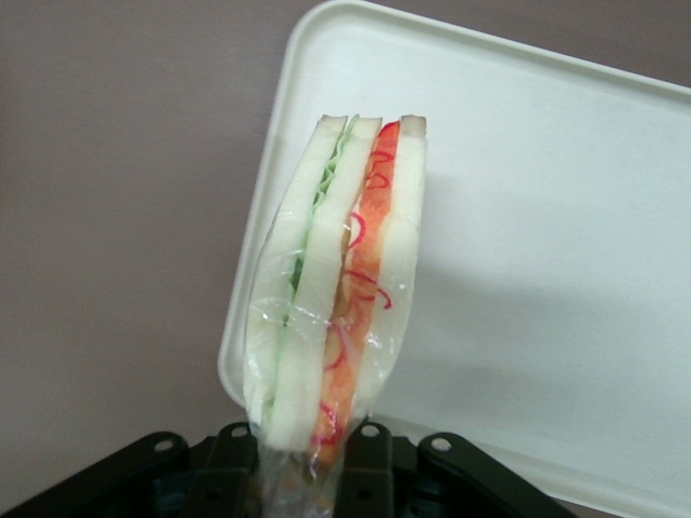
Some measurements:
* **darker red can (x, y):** Darker red can not found.
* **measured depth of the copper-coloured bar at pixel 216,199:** Not visible.
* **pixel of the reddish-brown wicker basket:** Not in the image.
* **point-to-point distance the spot at 59,430–the sandwich at pixel 334,287:** 302 mm.
